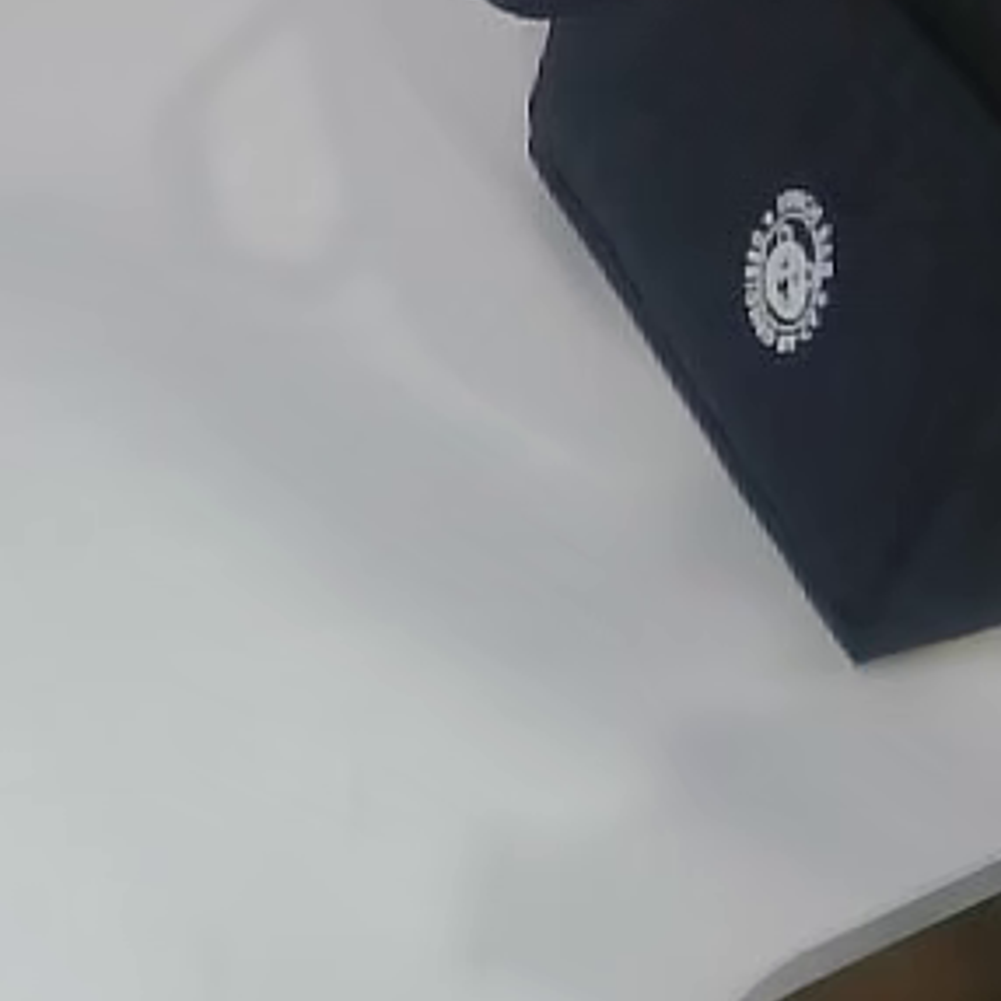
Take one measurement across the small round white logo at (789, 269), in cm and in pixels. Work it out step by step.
Actual span ≈ 3.7 cm
Edge pixels: (789, 187), (789, 355)
Apparent span = 355 − 187 = 168 px
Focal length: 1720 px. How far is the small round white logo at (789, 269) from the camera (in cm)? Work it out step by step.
Depth = focal length × actual span / apparent span = 1720 × 3.7 / 168 = 37.9 cm
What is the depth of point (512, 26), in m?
0.577
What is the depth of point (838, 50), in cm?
35.6
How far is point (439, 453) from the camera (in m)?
0.459
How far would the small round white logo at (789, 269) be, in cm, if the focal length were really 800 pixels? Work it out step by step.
Depth = focal length × actual span / apparent span = 800 × 3.7 / 168 = 17.6 cm
